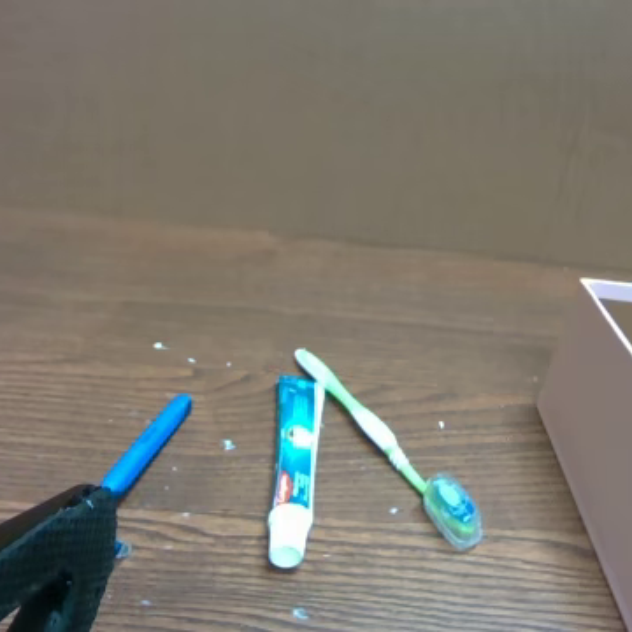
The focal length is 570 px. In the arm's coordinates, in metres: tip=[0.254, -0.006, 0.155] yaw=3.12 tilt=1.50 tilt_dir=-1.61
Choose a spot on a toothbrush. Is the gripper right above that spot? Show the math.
Toothbrush: at (448, 502)
Where the gripper would land: below the picture
Error right in the picture ≈ 0.058 m
Error up in the picture ≈ 0.144 m
Picture right, in the arm's axes = (cos(yaw), sin(yaw)) = (cos(3.12), sin(3.12)) = (-1.000, 0.022)
Picture up, in the arm's axes = (-sin(yaw), cos(yaw)) = (-0.022, -1.000)
Move = error right · picture right + error up · picture up = 0.058 · (-1.000, 0.022) + 0.144 · (-0.022, -1.000) = (-0.061, -0.143) m
Target = tip + move = (0.254, -0.006) + (-0.061, -0.143) = (0.193, -0.149) m
Distance to move = √((-0.061)² + (-0.143)²) = 0.155 m
Lined up (within 0.02 m)? 0.155 ≥ 0.02, so no
